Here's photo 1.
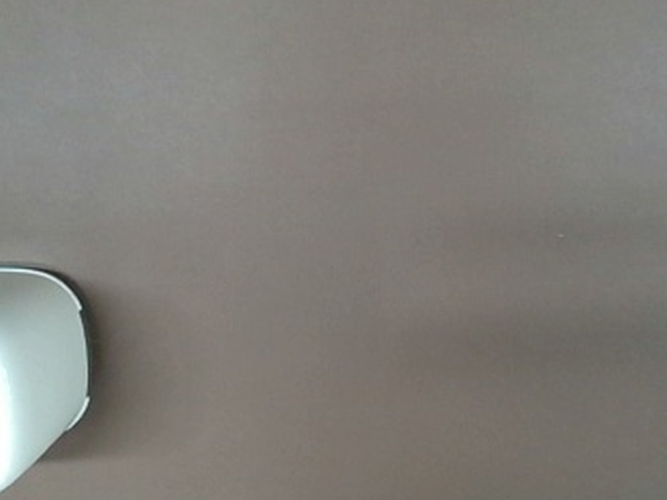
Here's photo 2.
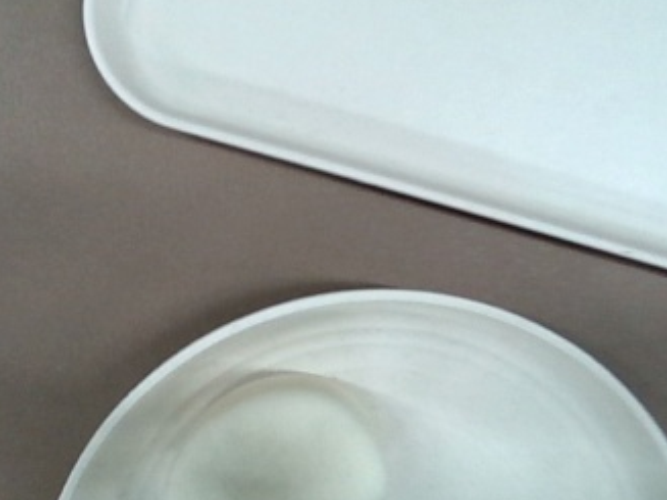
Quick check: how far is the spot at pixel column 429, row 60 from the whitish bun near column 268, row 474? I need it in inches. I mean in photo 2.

5.1

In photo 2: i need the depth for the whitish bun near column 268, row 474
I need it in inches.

9.0

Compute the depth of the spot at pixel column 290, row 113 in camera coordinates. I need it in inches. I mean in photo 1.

24.0

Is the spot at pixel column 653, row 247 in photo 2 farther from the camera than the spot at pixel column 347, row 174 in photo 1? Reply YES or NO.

NO.

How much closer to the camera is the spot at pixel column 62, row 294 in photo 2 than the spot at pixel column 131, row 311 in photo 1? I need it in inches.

15.1

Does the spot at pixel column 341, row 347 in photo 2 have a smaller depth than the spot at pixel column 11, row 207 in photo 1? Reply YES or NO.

YES.

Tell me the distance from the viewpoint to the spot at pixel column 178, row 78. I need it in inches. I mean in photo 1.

23.8

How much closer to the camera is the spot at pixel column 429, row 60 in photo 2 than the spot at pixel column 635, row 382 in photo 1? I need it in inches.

15.9

